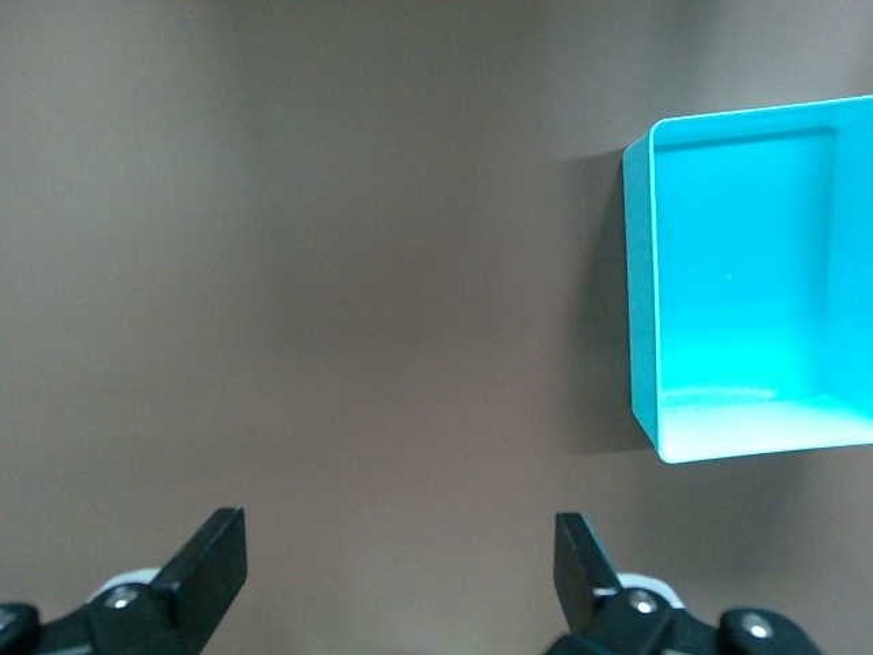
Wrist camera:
Operator: i need the depth for the box at (643, 315)
No need to be exact.
Robot: The box at (643, 315) has a depth from the camera of 0.53 m.
Operator: what in-plane offset gets the end effector aligned with the box at (643, 315) in the wrist cam view
No need to be exact.
Robot: Aligning the claw with the box at (643, 315) in the end effector's frame takes 0.22 m to the right and 0.03 m up.
